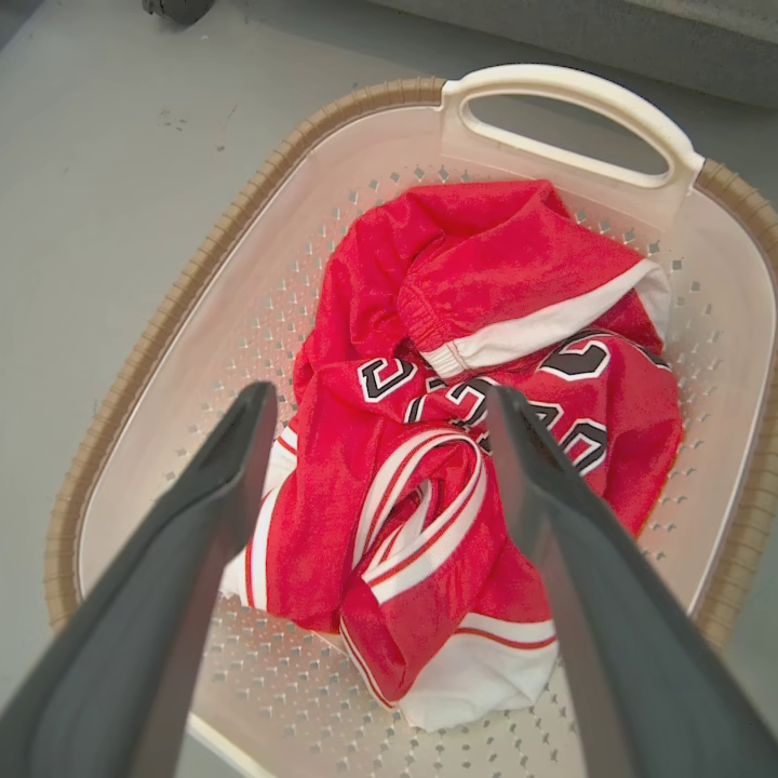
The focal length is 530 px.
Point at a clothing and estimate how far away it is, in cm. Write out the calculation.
Location: (482, 295)
Opposite edges: (340, 632), (584, 229)
Size in pixels = √((584 - 340)² + (632 - 229)²) = 471 px
True size ≈ 22.7 cm
Depth = focal length × true size / size in pixels = 530 × 22.7 / 471 = 25.5 cm
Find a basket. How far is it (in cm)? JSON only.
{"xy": [285, 716], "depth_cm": 22.1}
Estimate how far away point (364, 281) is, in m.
0.301
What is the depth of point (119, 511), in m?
0.230
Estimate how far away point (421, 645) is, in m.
0.233
